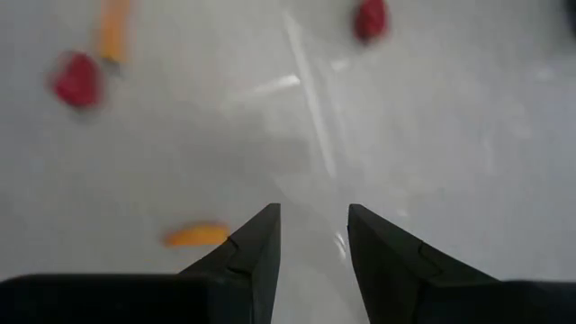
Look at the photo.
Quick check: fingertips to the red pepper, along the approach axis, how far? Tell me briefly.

The red pepper: 11.3 centimeters.

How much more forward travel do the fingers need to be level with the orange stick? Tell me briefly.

10.2 centimeters more.

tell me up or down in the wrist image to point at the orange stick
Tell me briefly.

Down, as the camera sees it.

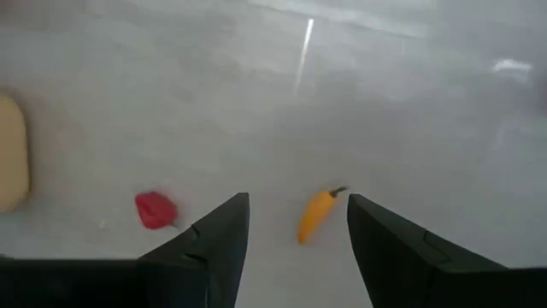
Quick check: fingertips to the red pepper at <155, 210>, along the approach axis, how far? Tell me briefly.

The red pepper at <155, 210>: 11.7 centimeters.

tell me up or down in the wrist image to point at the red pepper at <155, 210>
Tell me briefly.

Down, as the camera sees it.

